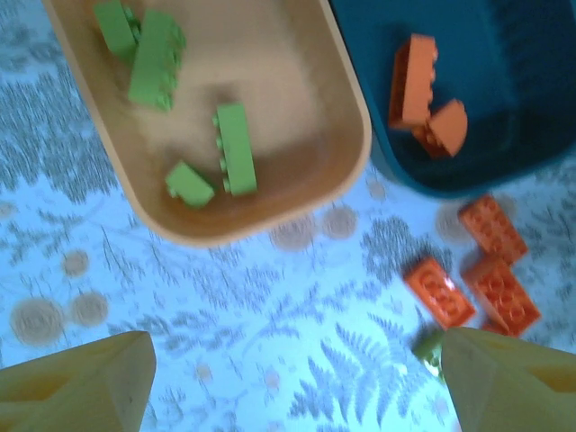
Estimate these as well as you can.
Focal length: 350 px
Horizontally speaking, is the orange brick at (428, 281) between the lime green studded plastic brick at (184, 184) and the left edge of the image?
no

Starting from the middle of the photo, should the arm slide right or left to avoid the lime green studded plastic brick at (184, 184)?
right

